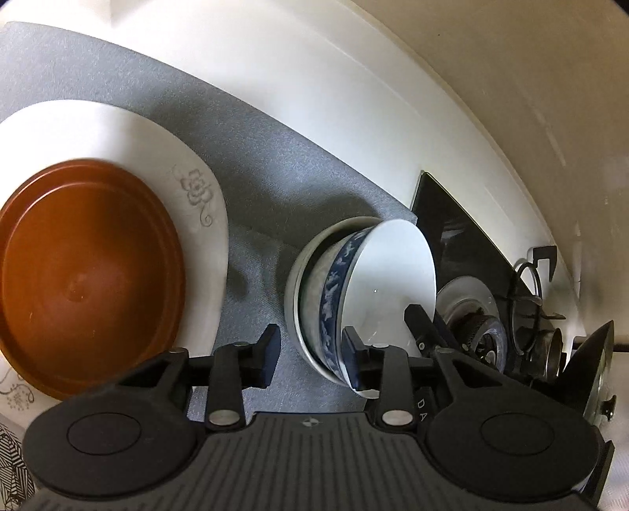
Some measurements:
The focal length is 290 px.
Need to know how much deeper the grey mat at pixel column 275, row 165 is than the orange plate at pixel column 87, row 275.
About 0.070 m.
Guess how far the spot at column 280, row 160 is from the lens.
About 0.220 m.
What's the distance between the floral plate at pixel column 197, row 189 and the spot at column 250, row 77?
About 0.129 m.
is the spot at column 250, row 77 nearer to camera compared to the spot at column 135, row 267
No.
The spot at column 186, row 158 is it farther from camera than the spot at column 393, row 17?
No.
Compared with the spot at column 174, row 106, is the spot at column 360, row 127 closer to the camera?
No.
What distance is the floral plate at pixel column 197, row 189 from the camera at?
About 0.166 m.
